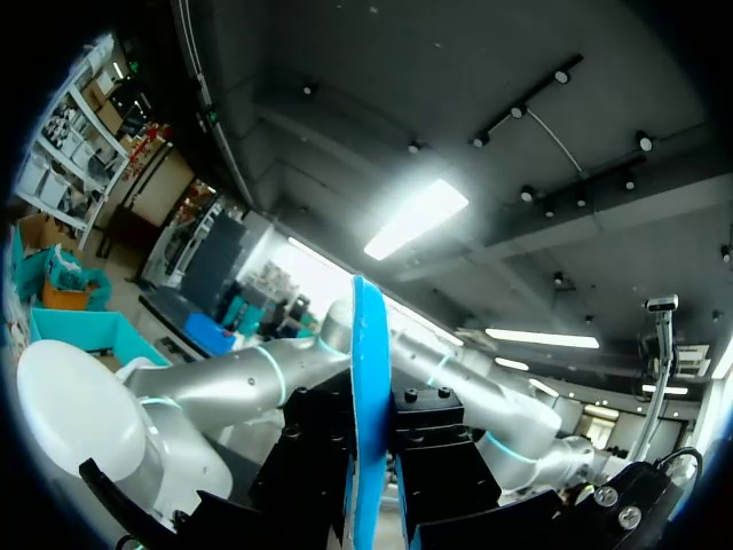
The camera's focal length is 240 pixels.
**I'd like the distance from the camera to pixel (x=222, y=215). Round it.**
Roughly 1.8 metres.

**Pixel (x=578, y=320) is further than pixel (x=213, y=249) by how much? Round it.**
I'd say 1.0 metres.

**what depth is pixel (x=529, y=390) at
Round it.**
5.0 metres from the camera.

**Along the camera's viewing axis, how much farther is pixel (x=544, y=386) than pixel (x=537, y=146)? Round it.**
I'd say 3.2 metres.

